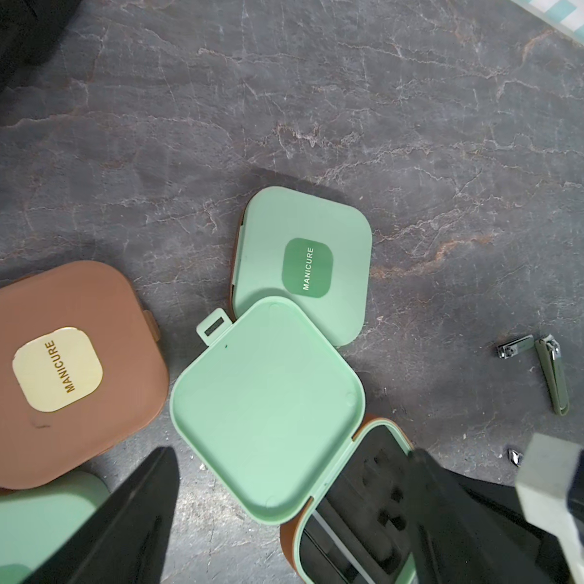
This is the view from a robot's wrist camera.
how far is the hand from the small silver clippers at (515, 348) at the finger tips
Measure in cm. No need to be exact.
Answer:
34 cm
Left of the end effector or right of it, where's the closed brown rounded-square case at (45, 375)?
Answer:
left
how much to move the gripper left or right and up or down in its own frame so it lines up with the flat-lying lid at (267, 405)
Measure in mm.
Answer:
left 12 mm, down 77 mm
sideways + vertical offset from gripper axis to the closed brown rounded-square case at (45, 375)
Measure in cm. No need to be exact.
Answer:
left 14 cm, down 4 cm
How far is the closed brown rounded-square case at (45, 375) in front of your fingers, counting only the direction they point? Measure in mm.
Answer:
83 mm
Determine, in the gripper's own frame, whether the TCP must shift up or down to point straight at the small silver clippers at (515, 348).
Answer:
down
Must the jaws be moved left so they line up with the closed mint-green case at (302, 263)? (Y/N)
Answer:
N
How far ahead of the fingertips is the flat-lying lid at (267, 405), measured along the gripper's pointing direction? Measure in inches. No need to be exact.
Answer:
4 in
